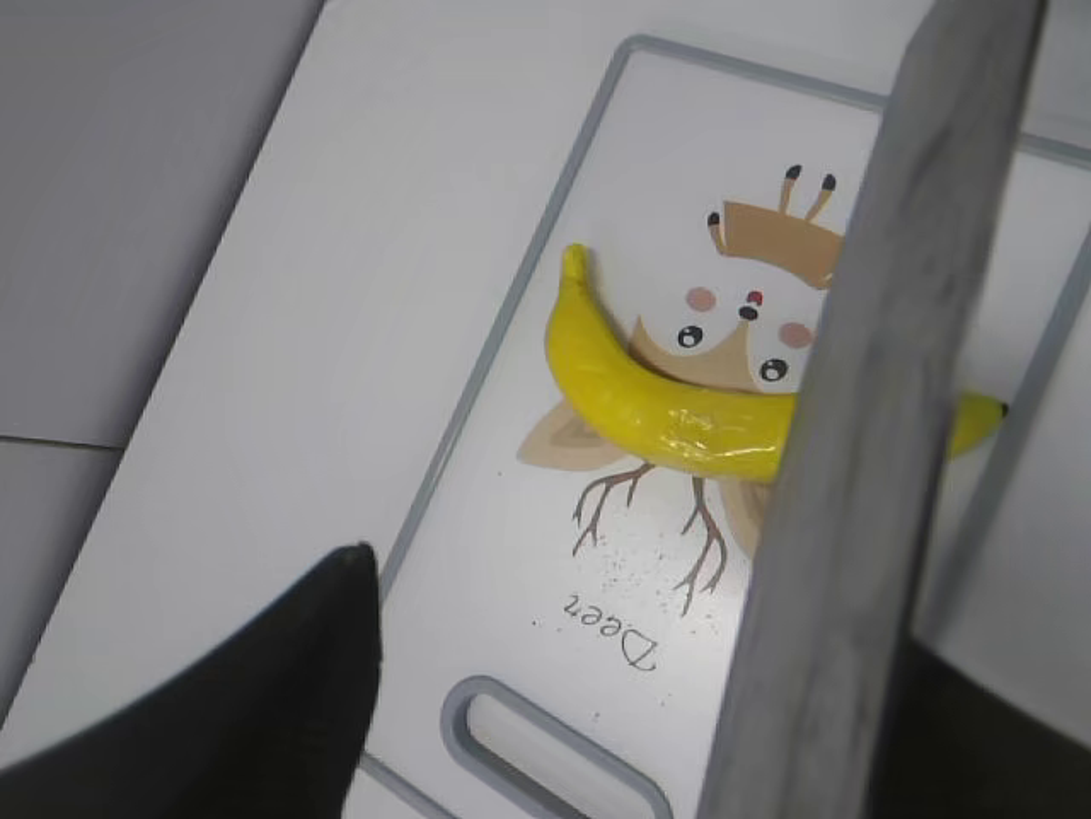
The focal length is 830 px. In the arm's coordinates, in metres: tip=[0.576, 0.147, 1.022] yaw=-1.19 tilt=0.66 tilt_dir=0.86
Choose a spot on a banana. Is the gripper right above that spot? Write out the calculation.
Banana: pixel (699, 430)
Where the gripper would land: (758, 587)
Error right in the image ≈ -0.015 m
Error up in the image ≈ 0.059 m
Image right, in the arm's axes = (cos(yaw), sin(yaw)) = (cos(-1.19), sin(-1.19)) = (0.372, -0.928)
Image up, in the arm's axes = (-sin(yaw), cos(yaw)) = (0.928, 0.372)
Move = error right × image right + error up × image up = -0.015 × (0.372, -0.928) + 0.059 × (0.928, 0.372) = (0.049, 0.036) m
New position = tip + move = (0.576, 0.147) + (0.049, 0.036) = (0.625, 0.183) m
Length of the move = √(0.049² + 0.036²) = 0.061 m
Lined up (within 0.02 m)? 0.061 ≥ 0.02, so no
